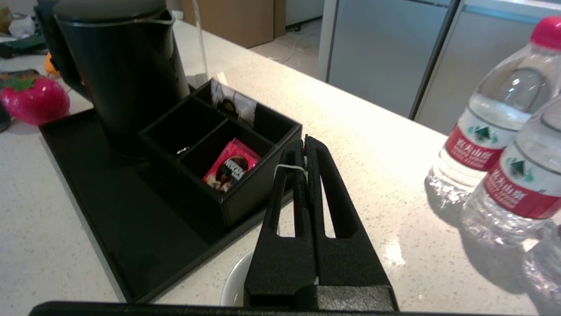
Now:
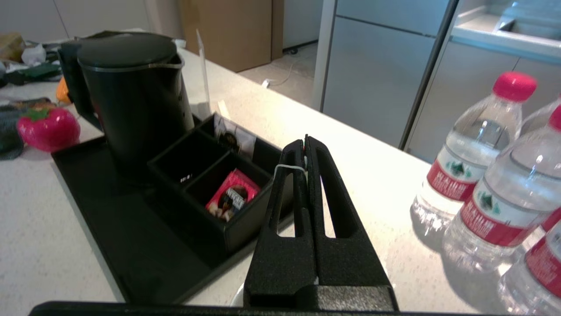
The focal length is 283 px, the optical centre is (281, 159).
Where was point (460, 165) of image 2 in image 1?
[485, 129]
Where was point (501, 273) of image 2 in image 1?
[527, 248]
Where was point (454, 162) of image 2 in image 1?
[478, 127]
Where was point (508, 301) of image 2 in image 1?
[535, 278]
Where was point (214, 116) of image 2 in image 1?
[210, 82]
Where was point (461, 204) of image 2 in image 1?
[484, 174]
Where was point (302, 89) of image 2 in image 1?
[306, 67]
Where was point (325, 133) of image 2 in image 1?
[332, 104]
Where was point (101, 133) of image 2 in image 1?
[91, 104]
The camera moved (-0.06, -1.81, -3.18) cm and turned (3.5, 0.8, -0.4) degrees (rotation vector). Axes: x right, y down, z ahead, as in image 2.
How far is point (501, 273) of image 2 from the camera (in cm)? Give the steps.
In image 1: (527, 248)
Lens distortion: small
Without the rotation = (527, 248) rotated by (-3.5, -0.8, 0.4) degrees = (525, 268)
Parallax in x = 525 − 501 = 24 px
Pixels from centre = 525 − 281 = 244 px
Depth = (focal length × move right − pixels from centre × move ahead) ÷ parallax = (283 × (-0.06) − 244 × (-3.18)) ÷ 24 = (-16.98 − (-775.92)) ÷ 24 = 758.94 ÷ 24 = 31.6 cm
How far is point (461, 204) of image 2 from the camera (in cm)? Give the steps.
In image 1: (484, 174)
Lens distortion: small
Without the rotation = (484, 174) rotated by (-3.5, -0.8, 0.4) degrees = (479, 193)
Parallax in x = 479 − 461 = 18 px
Pixels from centre = 479 − 281 = 198 px
Depth = (focal length × move right − pixels from centre × move ahead) ÷ parallax = (283 × (-0.06) − 198 × (-3.18)) ÷ 18 = (-16.98 − (-629.64)) ÷ 18 = 612.66 ÷ 18 = 34.0 cm
